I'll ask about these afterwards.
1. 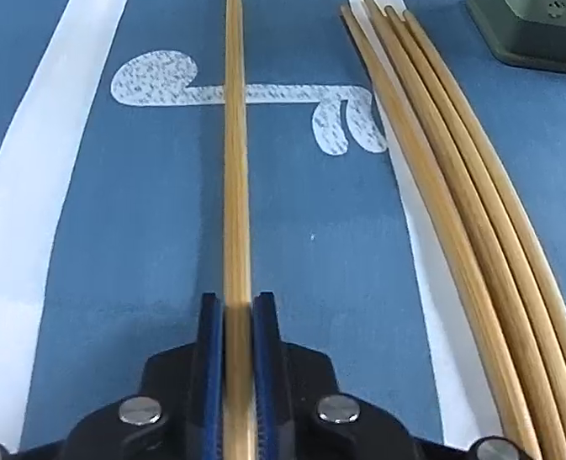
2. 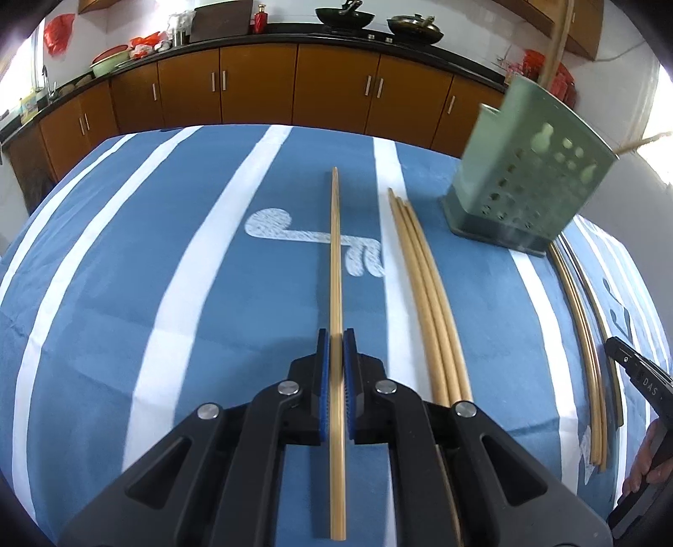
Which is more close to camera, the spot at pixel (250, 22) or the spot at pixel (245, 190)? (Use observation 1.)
the spot at pixel (245, 190)
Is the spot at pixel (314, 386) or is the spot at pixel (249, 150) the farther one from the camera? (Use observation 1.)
the spot at pixel (249, 150)
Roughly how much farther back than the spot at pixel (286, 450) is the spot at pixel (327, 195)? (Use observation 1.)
around 0.083 metres
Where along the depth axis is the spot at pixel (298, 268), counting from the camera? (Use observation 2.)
around 0.158 metres
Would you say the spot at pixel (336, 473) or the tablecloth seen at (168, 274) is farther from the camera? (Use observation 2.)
the tablecloth seen at (168, 274)
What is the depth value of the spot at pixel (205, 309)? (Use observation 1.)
around 0.115 metres
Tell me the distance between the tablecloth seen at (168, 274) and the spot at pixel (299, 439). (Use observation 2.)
around 0.132 metres
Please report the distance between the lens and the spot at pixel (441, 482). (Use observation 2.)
around 0.040 metres
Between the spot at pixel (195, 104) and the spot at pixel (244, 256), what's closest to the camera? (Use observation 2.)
the spot at pixel (244, 256)
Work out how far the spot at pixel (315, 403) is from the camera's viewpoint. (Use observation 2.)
around 0.072 metres
